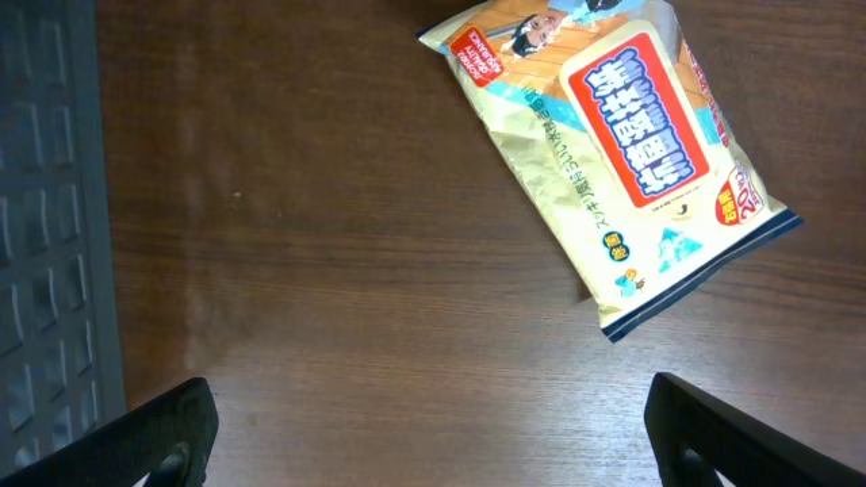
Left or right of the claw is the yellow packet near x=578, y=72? Right
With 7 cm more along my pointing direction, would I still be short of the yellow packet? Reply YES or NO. YES
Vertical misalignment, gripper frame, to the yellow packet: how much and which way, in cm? Up: 5.2 cm
